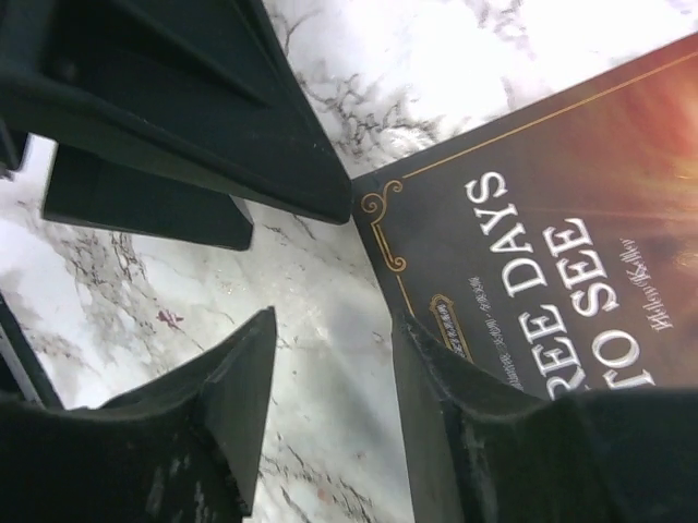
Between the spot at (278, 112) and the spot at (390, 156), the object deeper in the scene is the spot at (390, 156).
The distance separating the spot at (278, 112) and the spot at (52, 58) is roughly 4.7 centimeters.
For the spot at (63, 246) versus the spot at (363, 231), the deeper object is the spot at (63, 246).
